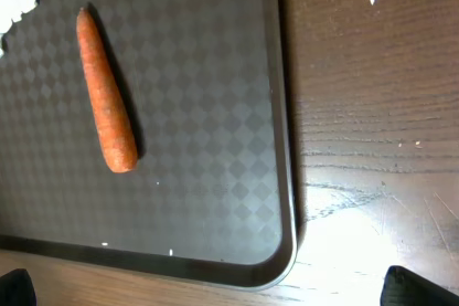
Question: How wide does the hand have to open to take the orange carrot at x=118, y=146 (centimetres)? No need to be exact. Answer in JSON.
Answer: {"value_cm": 2}

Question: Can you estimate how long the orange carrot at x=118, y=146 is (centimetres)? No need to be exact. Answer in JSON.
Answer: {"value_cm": 14}

